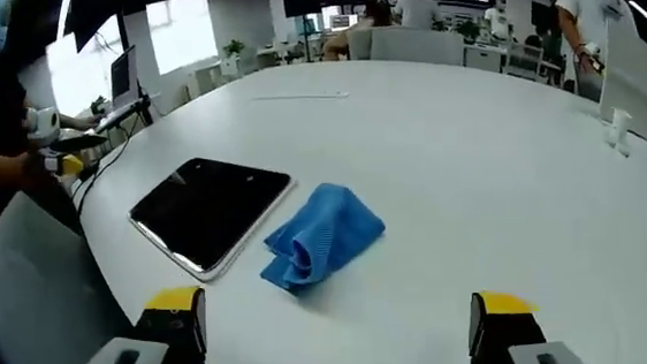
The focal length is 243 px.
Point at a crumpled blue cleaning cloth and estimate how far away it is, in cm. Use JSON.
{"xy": [321, 236], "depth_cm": 16.7}
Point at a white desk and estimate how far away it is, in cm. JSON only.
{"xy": [462, 171], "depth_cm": 26.7}
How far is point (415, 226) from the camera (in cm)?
21.0
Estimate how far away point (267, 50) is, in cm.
365.3
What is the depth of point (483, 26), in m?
2.287
